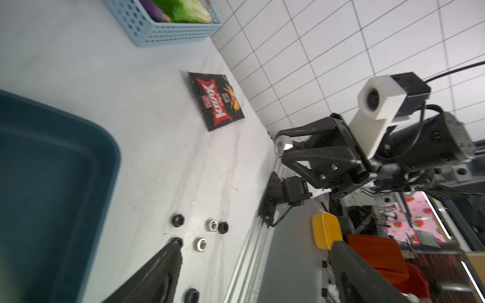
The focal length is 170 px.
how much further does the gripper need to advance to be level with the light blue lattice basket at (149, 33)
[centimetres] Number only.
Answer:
35.8
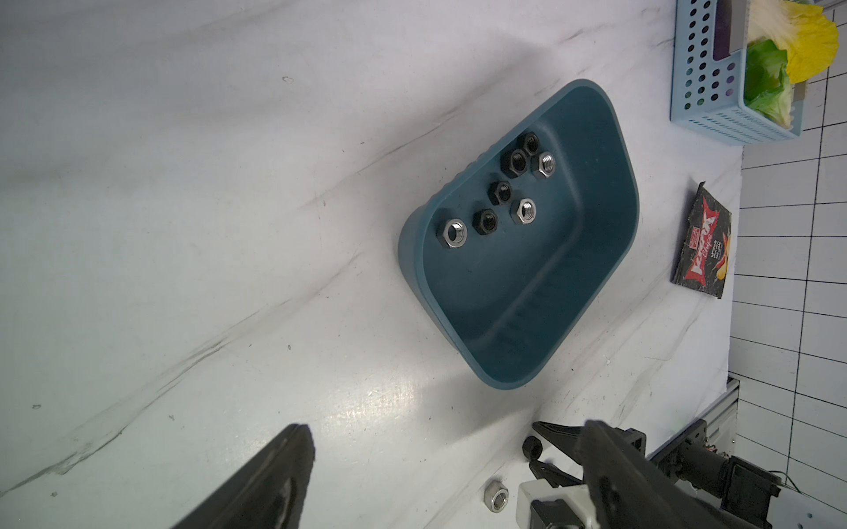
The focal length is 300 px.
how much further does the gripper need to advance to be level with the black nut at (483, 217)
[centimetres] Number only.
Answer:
20.8
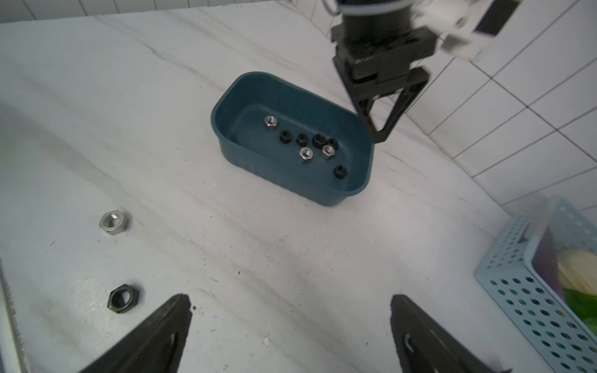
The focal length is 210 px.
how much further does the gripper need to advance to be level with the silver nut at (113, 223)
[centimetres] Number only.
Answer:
15.1
